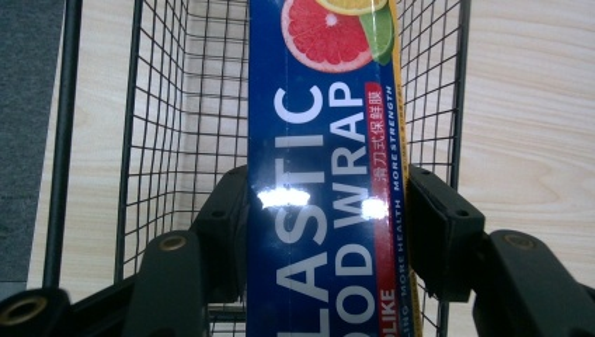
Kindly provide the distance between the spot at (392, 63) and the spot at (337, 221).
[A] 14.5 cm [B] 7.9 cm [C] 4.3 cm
C
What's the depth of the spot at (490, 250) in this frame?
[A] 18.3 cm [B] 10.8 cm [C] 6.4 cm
C
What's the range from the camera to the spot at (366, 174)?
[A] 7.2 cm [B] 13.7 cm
A
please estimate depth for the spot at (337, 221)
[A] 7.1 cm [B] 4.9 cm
A
